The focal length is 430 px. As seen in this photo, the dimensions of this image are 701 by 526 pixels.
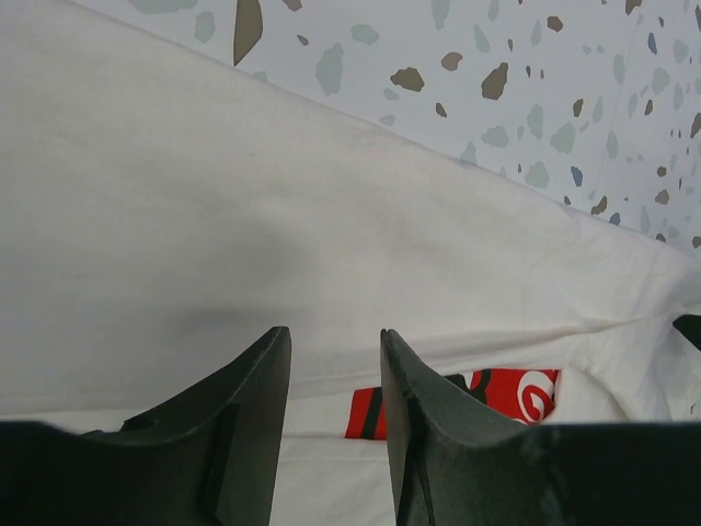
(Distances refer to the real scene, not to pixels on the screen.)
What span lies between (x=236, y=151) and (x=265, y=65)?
37 millimetres

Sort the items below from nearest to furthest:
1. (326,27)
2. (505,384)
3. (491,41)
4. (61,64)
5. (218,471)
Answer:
(218,471), (61,64), (326,27), (491,41), (505,384)

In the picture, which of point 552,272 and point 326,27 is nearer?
point 326,27

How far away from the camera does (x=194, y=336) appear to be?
0.173 metres

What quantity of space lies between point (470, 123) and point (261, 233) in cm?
12.8

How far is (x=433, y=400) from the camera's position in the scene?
8.5cm

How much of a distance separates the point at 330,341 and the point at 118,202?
107 millimetres

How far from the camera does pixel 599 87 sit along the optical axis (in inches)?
10.85

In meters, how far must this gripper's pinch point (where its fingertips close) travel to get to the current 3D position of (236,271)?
0.056

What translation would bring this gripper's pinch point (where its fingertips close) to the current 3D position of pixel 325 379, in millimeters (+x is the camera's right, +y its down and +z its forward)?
(-7, 30, 58)

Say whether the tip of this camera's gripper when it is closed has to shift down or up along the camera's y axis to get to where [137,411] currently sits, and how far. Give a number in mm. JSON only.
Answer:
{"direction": "down", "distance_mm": 32}

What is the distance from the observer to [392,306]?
219mm

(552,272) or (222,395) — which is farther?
(552,272)

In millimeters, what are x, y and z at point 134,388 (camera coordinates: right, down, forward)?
(-87, 47, 164)

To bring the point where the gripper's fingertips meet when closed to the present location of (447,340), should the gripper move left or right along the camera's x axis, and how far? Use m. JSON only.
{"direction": "right", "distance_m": 0.059}

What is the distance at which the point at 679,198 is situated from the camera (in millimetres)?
346

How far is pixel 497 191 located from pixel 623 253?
0.139m

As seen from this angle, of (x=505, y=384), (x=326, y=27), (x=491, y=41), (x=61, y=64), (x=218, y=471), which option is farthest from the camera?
(x=505, y=384)

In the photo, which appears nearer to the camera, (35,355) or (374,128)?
(35,355)

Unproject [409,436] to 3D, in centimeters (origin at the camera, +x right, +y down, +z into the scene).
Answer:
(0.9, 3.1, 7.7)

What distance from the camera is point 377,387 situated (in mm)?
220

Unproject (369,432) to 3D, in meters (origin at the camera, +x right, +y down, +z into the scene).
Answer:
(0.006, 0.086, 0.221)

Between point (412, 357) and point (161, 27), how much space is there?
0.473ft

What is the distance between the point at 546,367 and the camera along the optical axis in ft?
0.940

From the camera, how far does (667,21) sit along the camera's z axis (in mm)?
302

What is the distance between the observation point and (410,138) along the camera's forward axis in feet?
0.689

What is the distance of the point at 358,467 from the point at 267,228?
13.4 cm
